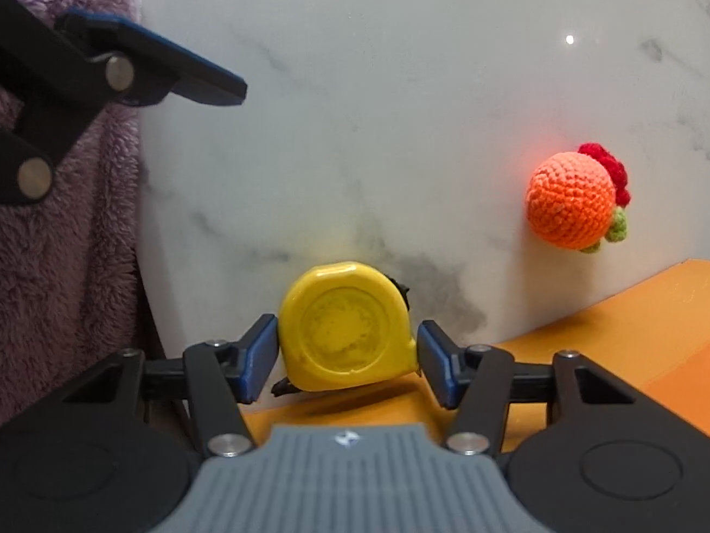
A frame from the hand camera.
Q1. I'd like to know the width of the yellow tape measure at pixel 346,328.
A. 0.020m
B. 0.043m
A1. B.

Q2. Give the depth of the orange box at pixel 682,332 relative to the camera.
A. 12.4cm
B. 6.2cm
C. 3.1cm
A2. A.

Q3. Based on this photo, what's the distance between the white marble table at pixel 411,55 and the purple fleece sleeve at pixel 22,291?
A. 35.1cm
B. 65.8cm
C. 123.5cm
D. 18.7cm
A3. D.

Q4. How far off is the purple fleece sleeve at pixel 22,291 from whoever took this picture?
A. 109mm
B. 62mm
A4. A.

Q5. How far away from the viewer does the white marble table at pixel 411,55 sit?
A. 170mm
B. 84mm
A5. A.

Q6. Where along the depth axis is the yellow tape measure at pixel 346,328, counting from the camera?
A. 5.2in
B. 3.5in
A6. A.

